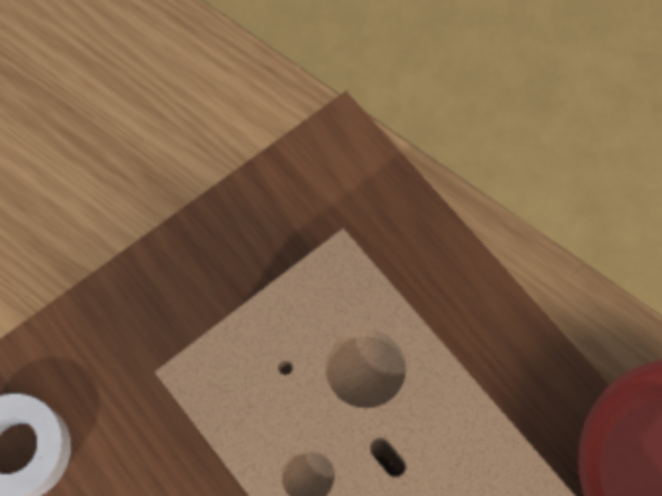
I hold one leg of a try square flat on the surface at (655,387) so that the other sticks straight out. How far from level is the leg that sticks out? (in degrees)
31
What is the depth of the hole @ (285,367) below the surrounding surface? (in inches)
0.4
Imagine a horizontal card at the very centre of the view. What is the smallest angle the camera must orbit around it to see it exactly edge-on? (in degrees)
70
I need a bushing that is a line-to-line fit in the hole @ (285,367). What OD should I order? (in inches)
0.3
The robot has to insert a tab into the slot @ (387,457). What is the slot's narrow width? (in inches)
0.4
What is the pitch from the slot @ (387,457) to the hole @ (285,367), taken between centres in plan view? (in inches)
2.8
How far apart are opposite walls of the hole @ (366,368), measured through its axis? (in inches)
1.7
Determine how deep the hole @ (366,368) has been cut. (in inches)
0.6
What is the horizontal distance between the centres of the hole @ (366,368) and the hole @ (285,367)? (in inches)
1.7
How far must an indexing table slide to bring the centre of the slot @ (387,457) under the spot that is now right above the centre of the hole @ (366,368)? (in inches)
1.9
